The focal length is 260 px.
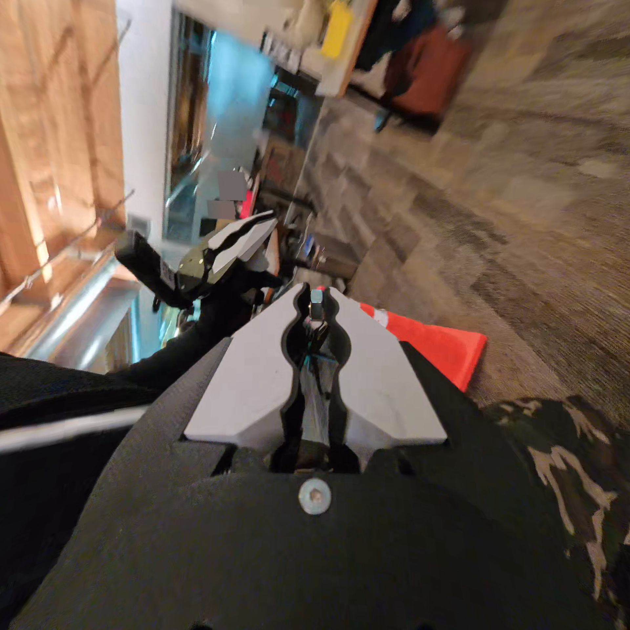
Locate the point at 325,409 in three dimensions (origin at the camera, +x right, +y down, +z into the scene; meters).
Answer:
(0.090, 0.797, 2.232)

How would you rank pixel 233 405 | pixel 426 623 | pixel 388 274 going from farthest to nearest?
pixel 388 274
pixel 233 405
pixel 426 623

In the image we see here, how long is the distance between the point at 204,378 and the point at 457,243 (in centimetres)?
147.6

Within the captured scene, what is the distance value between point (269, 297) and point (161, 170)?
4.63 metres

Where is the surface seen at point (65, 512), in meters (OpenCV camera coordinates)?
(-0.196, 0.155, 0.207)

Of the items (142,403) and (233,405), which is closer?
(233,405)

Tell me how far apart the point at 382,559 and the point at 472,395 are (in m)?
1.24

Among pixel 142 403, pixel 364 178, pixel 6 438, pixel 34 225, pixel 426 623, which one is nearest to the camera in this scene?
pixel 426 623

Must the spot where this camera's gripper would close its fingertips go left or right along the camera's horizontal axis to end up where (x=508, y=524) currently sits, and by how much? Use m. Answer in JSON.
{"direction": "right", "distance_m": 0.036}

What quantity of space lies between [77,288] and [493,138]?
4.99 meters

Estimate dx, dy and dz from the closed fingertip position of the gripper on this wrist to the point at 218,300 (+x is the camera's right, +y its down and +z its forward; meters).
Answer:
(-0.140, -0.007, 0.229)

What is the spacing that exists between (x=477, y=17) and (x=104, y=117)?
5.05m

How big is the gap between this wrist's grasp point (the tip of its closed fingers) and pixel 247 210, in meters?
3.85

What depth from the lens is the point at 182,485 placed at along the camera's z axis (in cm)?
5.4

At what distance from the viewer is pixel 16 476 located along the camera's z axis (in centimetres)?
20.3

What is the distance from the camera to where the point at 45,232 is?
3795mm

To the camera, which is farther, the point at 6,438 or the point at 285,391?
the point at 6,438

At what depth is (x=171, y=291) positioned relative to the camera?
0.34 m

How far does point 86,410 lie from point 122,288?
18.146 ft

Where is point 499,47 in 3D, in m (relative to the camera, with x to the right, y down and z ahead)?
(0.908, -1.319, 1.303)

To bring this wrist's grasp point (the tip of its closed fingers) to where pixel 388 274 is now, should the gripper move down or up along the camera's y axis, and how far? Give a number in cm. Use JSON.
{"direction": "up", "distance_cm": 26.6}

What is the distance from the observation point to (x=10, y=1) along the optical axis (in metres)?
2.58

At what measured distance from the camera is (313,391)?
8.356 feet

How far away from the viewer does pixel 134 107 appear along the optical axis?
419.0cm

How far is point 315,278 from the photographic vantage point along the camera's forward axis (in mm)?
3148

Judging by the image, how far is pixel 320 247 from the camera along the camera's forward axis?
2140 mm

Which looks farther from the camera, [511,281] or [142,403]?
[511,281]
